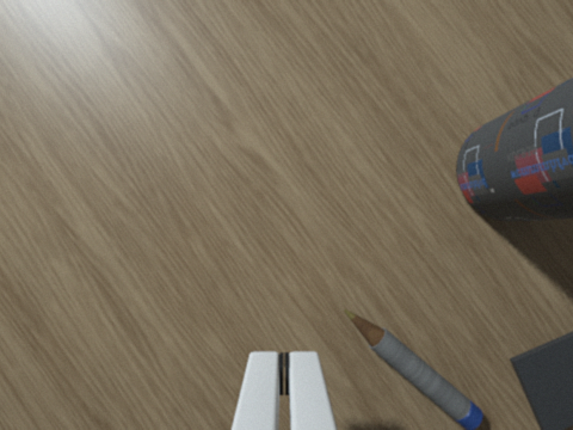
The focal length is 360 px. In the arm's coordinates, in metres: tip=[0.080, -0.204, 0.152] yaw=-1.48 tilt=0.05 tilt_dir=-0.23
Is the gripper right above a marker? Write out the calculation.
Marker: pixel (419, 373)
Where the gripper would land: (282, 328)
Error right in the image ≈ 0.081 m
Error up in the image ≈ -0.022 m
Image right, in the arm's axes = (cos(yaw), sin(yaw)) = (cos(-1.48), sin(-1.48)) = (0.091, -0.996)
Image up, in the arm's axes = (-sin(yaw), cos(yaw)) = (0.996, 0.091)
Move = error right × image right + error up × image up = 0.081 × (0.091, -0.996) + (-0.022) × (0.996, 0.091) = (-0.015, -0.083) m
Target = tip + move = (0.080, -0.204) + (-0.015, -0.083) = (0.065, -0.287) m
Distance to move = √((-0.015)² + (-0.083)²) = 0.084 m
Lined up (within 0.02 m)? 0.084 ≥ 0.02, so no
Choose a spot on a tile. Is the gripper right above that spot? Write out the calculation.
Tile: pixel (564, 381)
Where the gripper would land: (282, 328)
Error right in the image ≈ 0.175 m
Error up in the image ≈ -0.033 m
Image right, in the arm's axes = (cos(yaw), sin(yaw)) = (cos(-1.48), sin(-1.48)) = (0.091, -0.996)
Image up, in the arm's axes = (-sin(yaw), cos(yaw)) = (0.996, 0.091)
Move = error right × image right + error up × image up = 0.175 × (0.091, -0.996) + (-0.033) × (0.996, 0.091) = (-0.017, -0.177) m
Target = tip + move = (0.080, -0.204) + (-0.017, -0.177) = (0.063, -0.381) m
Distance to move = √((-0.017)² + (-0.177)²) = 0.178 m
Lined up (within 0.02 m)? 0.178 ≥ 0.02, so no
